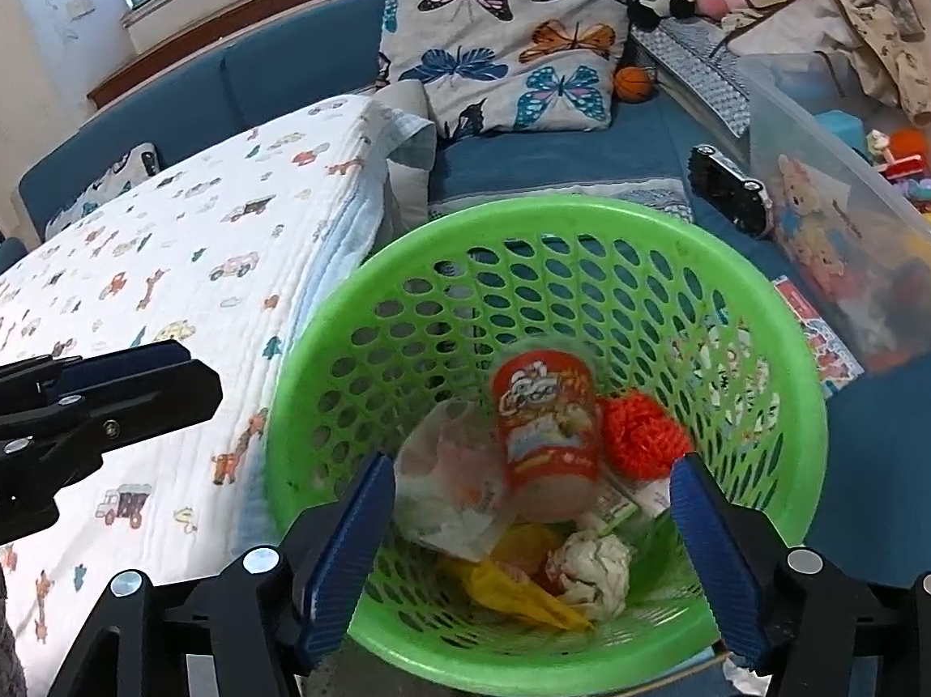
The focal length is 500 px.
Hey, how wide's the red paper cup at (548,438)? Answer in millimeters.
68 mm

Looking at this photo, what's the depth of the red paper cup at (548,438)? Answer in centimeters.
31.6 cm

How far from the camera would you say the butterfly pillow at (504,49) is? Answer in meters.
0.998 m

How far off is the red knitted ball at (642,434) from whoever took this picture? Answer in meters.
0.336 m

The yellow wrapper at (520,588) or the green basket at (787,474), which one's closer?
The green basket

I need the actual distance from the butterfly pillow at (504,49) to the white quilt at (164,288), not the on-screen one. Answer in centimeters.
92.3 cm

